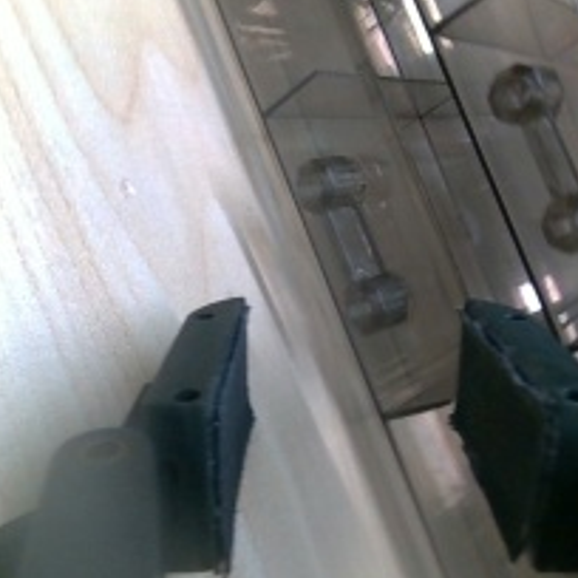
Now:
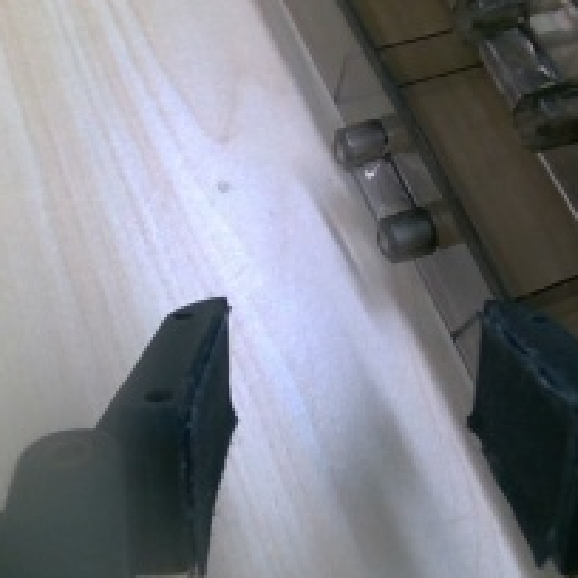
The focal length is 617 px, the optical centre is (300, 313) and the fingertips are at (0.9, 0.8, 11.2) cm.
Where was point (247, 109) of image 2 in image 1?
[153, 88]
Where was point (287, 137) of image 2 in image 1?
[202, 141]
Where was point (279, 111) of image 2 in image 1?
[190, 103]
